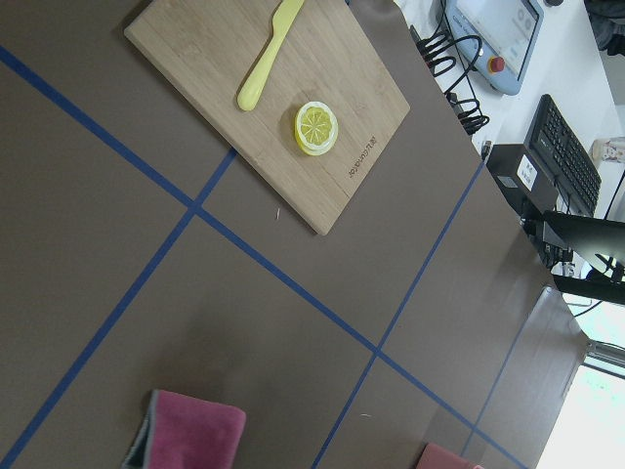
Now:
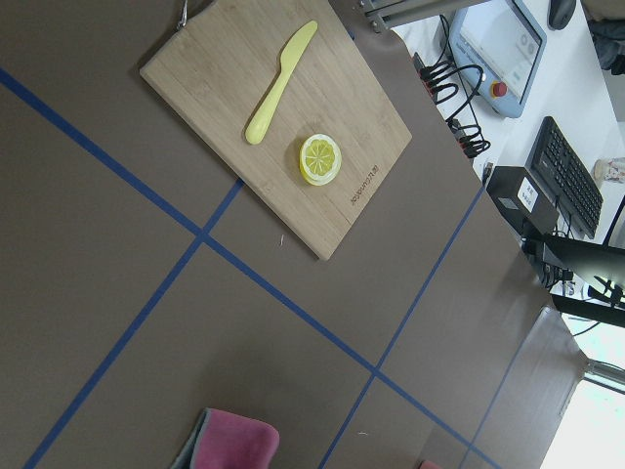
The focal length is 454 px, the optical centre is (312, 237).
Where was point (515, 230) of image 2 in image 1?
[514, 210]
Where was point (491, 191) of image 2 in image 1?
[491, 168]
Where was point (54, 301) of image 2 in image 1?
[39, 275]
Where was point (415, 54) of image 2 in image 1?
[411, 26]
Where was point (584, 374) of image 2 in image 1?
[585, 356]
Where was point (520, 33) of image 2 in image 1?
[517, 8]
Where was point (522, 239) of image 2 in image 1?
[522, 220]
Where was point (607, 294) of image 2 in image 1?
[608, 273]
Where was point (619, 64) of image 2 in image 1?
[615, 44]
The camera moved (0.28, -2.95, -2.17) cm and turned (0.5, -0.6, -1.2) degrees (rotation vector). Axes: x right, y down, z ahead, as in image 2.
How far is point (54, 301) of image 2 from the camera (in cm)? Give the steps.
Same point in image 1: (39, 275)
Lens distortion: small
With the camera's turn undone = (39, 275) rotated by (-0.5, 0.6, 1.2) degrees = (44, 273)
Disparity in y = 273 - 301 = -28 px
Pixels from centre = 273 - 237 = 36 px
Depth = (focal length * move down - pixels from centre * move ahead) / disparity = (454 * (-2.95) - 36 * (-2.17)) / (-28) = (-1339.3 - (-78.12)) / (-28) = -1261.18 / (-28) = 45.0 cm
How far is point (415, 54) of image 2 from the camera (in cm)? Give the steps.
Same point in image 1: (411, 26)
Lens distortion: small
With the camera's turn undone = (411, 26) rotated by (-0.5, 0.6, 1.2) degrees = (420, 32)
Disparity in y = 32 - 54 = -22 px
Pixels from centre = 32 - 237 = -205 px
Depth = (focal length * move down - pixels from centre * move ahead) / disparity = (454 * (-2.95) - (-205) * (-2.17)) / (-22) = (-1339.3 - 444.85) / (-22) = -1784.15 / (-22) = 81.1 cm
